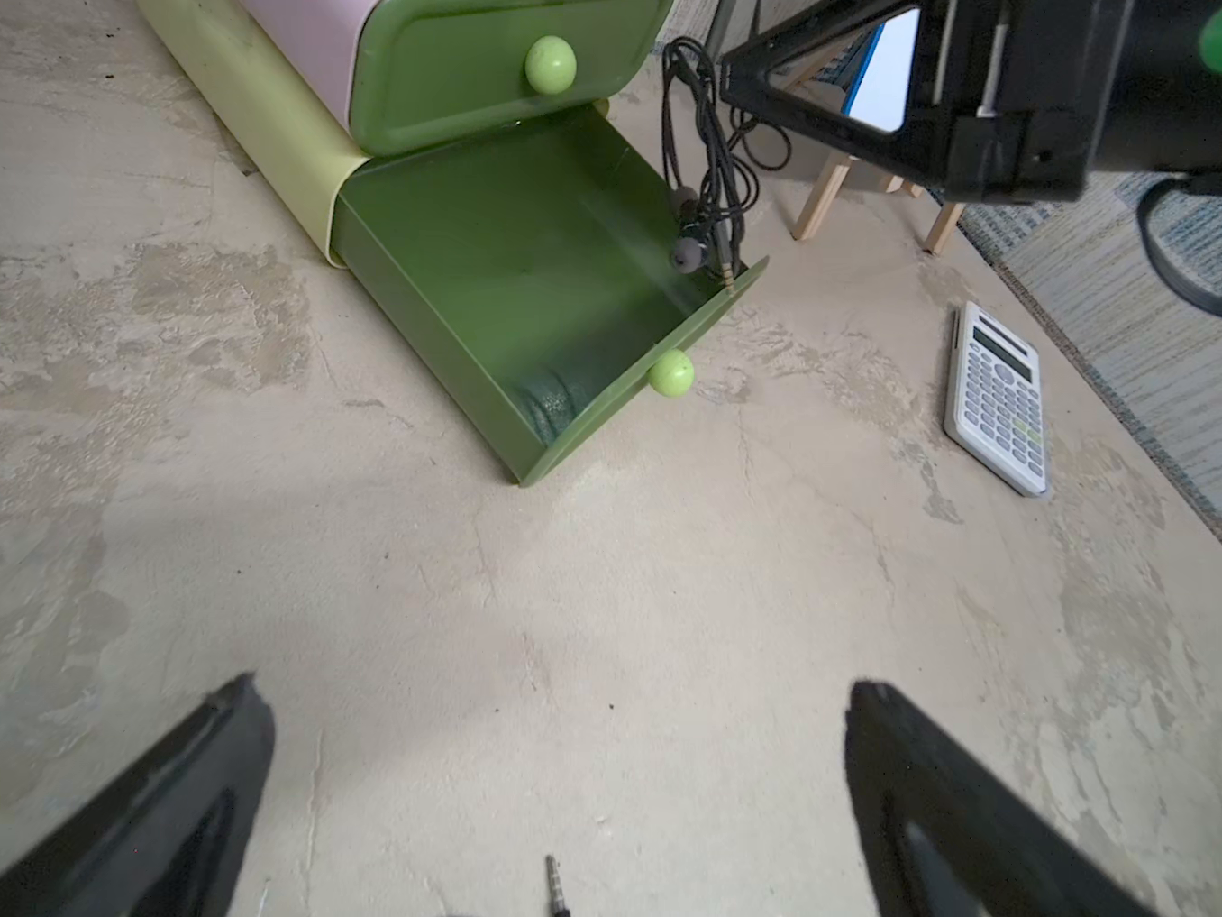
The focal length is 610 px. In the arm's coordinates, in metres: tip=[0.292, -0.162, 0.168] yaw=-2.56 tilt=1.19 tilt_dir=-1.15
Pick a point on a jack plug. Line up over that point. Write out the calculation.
Jack plug: pixel (554, 886)
Where the gripper would land: (402, 812)
Offset right in the picture: about 0.056 m
Offset up in the picture: about -0.019 m
Picture right, in the arm's axes = (cos(yaw), sin(yaw)) = (cos(-2.56), sin(-2.56)) = (-0.836, -0.549)
Picture up, in the arm's axes = (-sin(yaw), cos(yaw)) = (0.549, -0.836)
Move = offset right * picture right + offset up * picture up = 0.056 * (-0.836, -0.549) + (-0.019) * (0.549, -0.836) = (-0.057, -0.015) m
New position = tip + move = (0.292, -0.162) + (-0.057, -0.015) = (0.235, -0.177) m
Distance to move = sqrt((-0.057)^2 + (-0.015)^2) = 0.059 m
Lined up before moving (within 0.02 m)? 0.059 >= 0.02, so no
